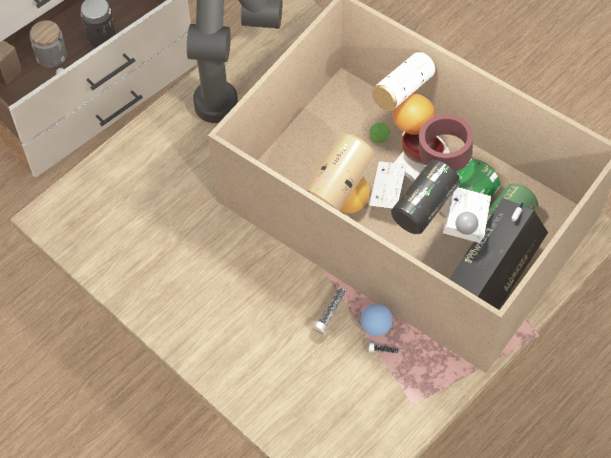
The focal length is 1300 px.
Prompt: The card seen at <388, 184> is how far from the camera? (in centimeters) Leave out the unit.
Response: 240

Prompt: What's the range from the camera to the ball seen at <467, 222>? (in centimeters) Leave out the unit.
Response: 221

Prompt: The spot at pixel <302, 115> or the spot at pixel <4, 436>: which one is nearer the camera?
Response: spot at pixel <302, 115>

